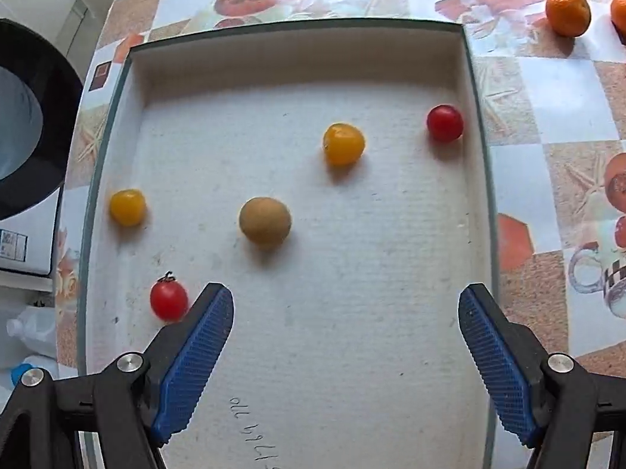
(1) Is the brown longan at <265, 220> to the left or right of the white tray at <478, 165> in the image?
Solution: left
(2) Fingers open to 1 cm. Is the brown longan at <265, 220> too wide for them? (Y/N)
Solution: Y
